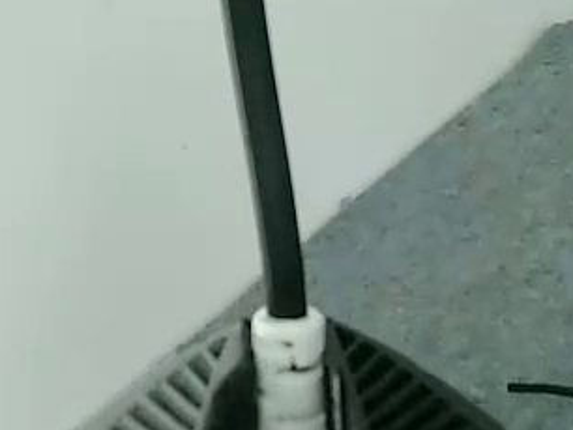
Question: Which one is less deep in the scene, the point at [538, 333] or the point at [248, 25]? Format: JSON
Answer: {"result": "point at [248, 25]"}

Question: What's the camera's distance to the point at [491, 236]? Report lengths in centimetres. Format: JSON
Answer: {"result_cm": 59.4}

Question: Tell me the distance between the camera and the point at [375, 120]. Report lengths in centimetres. Format: JSON
Answer: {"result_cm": 65.9}

